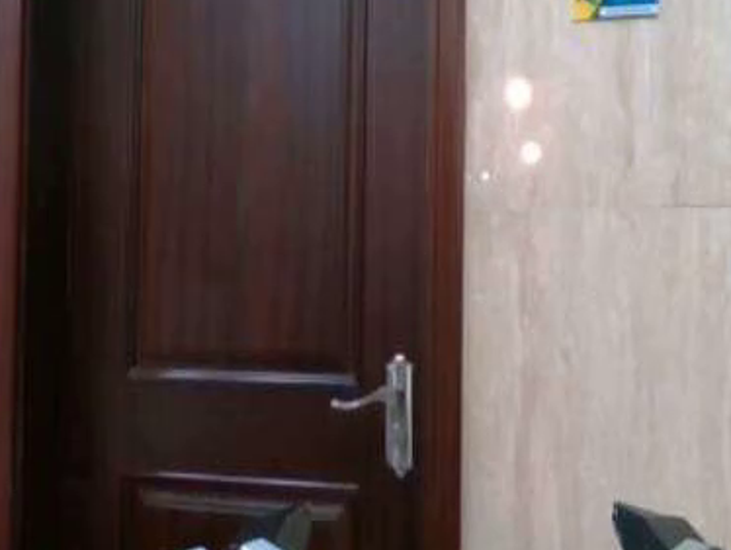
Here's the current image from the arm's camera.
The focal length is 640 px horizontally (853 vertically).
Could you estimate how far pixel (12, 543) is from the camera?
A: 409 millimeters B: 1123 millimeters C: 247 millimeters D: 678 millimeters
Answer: B
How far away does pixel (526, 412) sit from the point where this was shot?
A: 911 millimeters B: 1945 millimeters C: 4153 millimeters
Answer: A
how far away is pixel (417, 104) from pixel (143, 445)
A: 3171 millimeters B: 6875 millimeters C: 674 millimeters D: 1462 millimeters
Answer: C
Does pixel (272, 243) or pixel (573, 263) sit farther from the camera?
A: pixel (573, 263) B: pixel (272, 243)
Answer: B
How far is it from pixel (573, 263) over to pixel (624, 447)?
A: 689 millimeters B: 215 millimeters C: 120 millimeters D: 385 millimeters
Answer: B
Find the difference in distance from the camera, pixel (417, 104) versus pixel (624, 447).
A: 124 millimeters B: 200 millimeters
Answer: B
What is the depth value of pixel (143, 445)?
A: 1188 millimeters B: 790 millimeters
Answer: A
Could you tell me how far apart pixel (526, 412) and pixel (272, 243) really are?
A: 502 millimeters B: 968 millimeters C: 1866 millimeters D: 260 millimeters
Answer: A
